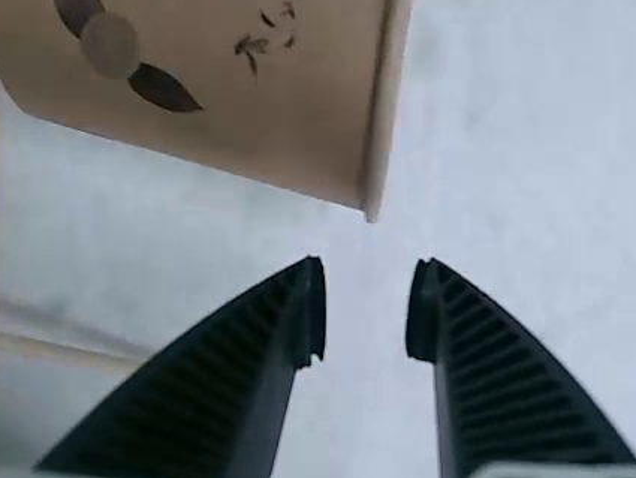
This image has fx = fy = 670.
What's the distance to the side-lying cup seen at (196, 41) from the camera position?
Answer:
125 mm
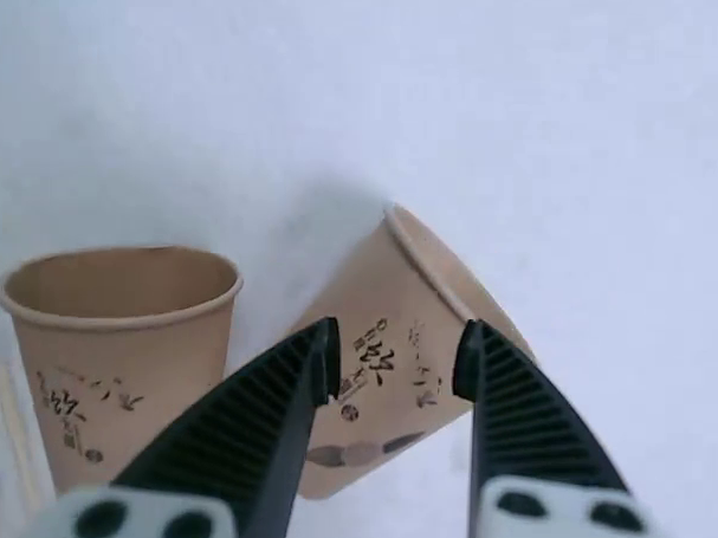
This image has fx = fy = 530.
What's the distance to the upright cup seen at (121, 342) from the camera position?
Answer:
158 mm
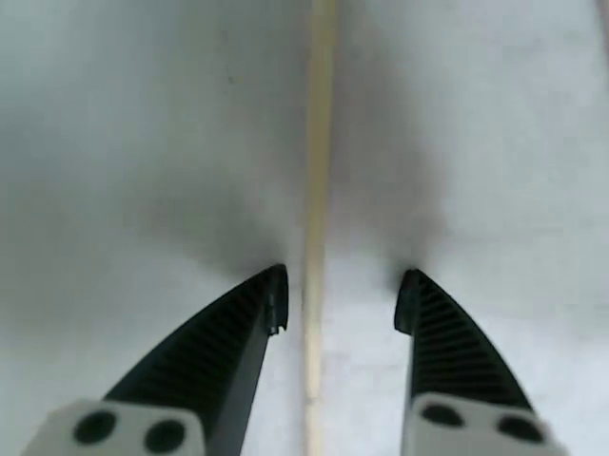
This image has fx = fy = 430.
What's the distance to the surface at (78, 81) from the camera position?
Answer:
113 mm
